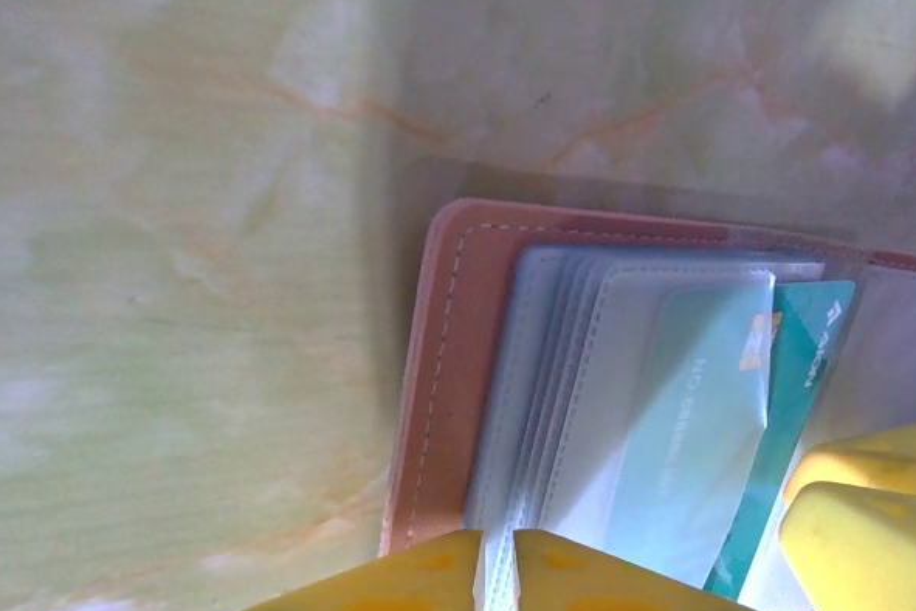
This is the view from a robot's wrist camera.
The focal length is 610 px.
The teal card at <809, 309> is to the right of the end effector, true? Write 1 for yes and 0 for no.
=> 1
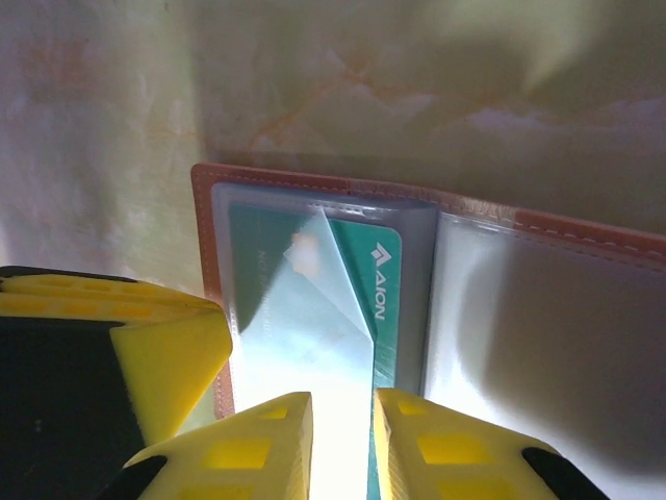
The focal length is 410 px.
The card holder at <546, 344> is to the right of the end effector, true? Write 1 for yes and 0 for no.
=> 1
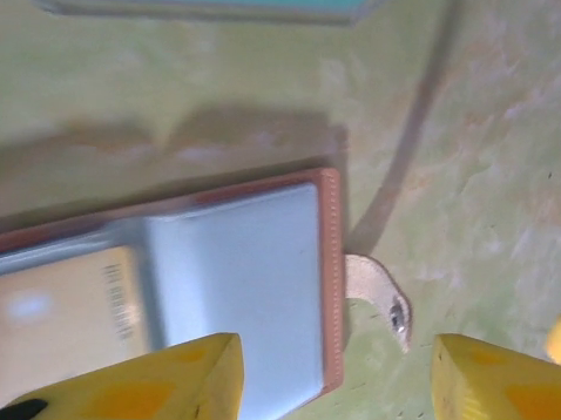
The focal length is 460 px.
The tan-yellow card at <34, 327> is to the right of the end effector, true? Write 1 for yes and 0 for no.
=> 0
